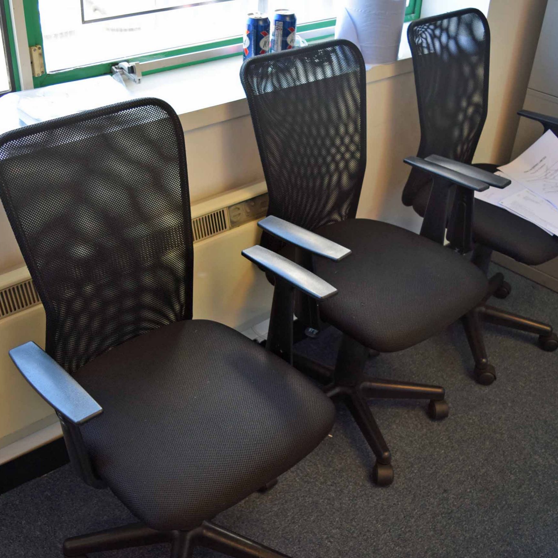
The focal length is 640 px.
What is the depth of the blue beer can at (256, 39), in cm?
184.1
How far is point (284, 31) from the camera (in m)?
1.839
